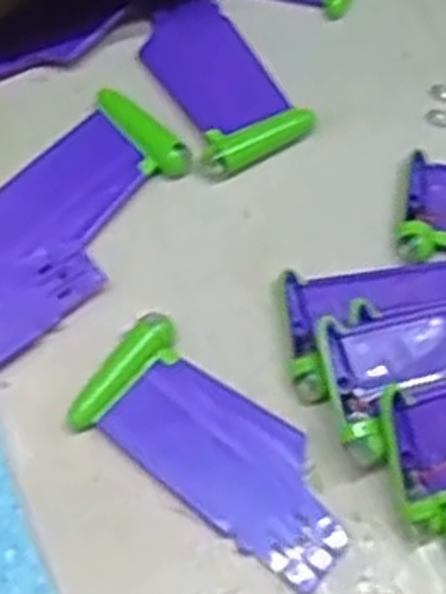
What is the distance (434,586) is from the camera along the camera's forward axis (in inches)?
12.64

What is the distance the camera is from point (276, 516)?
0.324m

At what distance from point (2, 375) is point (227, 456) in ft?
0.252

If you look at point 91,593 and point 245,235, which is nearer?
point 91,593

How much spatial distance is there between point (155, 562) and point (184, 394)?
0.166 ft

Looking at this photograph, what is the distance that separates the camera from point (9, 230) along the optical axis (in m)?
0.358

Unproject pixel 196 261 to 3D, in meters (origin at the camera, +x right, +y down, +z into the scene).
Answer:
(-0.009, -0.012, 0.361)

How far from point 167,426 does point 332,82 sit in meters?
0.145

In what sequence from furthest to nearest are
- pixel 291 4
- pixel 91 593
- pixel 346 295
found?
pixel 291 4 → pixel 346 295 → pixel 91 593

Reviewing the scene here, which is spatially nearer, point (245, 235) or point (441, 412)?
point (441, 412)

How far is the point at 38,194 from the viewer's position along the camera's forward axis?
0.365 meters

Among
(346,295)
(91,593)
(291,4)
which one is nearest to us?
(91,593)

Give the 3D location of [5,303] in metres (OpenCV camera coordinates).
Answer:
(-0.071, 0.002, 0.347)

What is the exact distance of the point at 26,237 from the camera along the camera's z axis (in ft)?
1.169

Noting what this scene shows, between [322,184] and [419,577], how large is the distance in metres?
0.132

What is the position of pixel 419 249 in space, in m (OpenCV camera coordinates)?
(0.066, -0.016, 0.356)

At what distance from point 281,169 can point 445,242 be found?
0.204 feet

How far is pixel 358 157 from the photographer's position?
0.375 m

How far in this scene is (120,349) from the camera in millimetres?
339

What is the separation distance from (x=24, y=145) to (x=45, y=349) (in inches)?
3.16

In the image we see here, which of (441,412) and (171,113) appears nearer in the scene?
(441,412)

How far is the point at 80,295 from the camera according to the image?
0.350 meters

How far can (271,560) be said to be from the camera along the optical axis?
32.1cm
